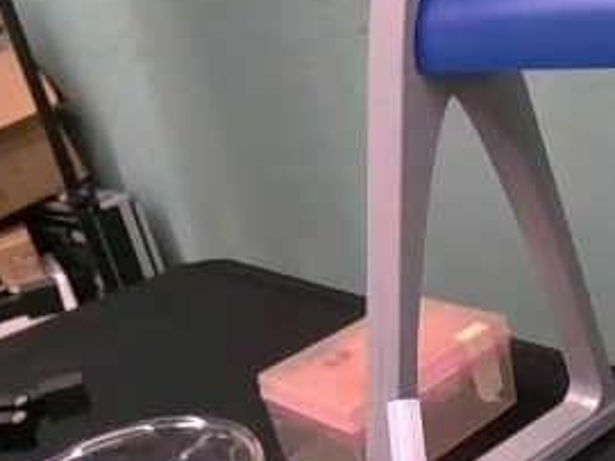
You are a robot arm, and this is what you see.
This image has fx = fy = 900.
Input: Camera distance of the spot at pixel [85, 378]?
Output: Its depth is about 0.68m.
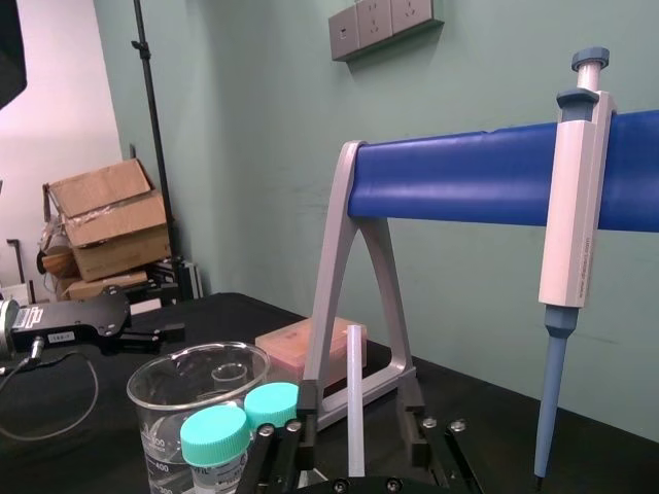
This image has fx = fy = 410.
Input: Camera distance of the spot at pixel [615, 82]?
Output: Its depth is about 0.53m.
